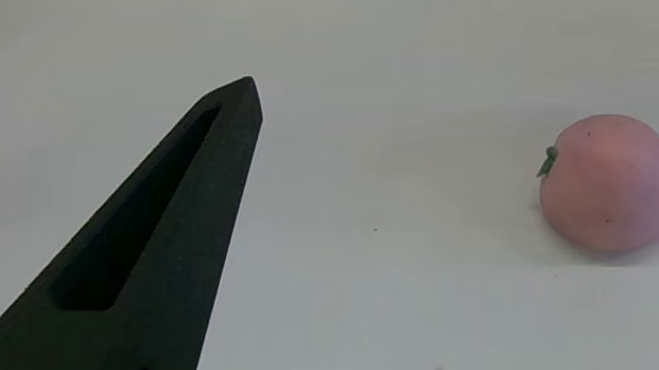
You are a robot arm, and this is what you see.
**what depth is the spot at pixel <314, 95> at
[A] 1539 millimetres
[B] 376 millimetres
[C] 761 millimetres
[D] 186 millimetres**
B

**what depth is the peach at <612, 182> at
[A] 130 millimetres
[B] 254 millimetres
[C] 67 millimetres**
B

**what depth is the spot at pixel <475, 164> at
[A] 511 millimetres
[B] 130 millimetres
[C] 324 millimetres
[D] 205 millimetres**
C

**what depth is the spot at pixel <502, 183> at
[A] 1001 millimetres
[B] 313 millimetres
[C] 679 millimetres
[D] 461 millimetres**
B

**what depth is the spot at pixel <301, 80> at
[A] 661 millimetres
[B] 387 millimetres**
B

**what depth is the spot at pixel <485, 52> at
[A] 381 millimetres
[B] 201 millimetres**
A

